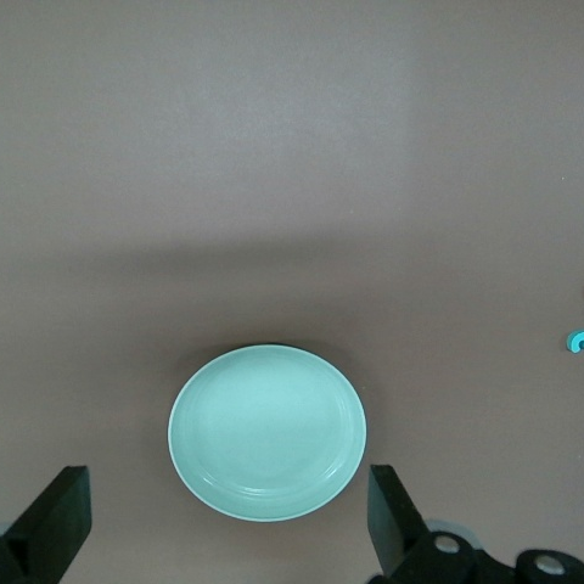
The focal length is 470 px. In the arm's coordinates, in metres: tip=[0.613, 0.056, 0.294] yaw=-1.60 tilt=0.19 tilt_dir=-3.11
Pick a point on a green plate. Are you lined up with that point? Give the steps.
Green plate: at (267, 433)
Spot straight below the gripper: (245, 276)
Gap right in the image ~ 0.018 m
Gap up in the image ~ -0.166 m
Image right, in the arm's axes = (cos(yaw), sin(yaw)) = (cos(-1.60), sin(-1.60)) = (-0.029, -1.000)
Image up, in the arm's axes = (-sin(yaw), cos(yaw)) = (1.000, -0.029)
Move = gap right * image right + gap up * image up = 0.018 * (-0.029, -1.000) + (-0.166) * (1.000, -0.029) = (-0.167, -0.013) m
Target = tip + move = (0.613, 0.056) + (-0.167, -0.013) = (0.446, 0.043) m
Distance to move = sqrt((-0.167)**2 + (-0.013)**2) = 0.168 m
Lined up (within 0.02 m)? 0.168 >= 0.02, so no
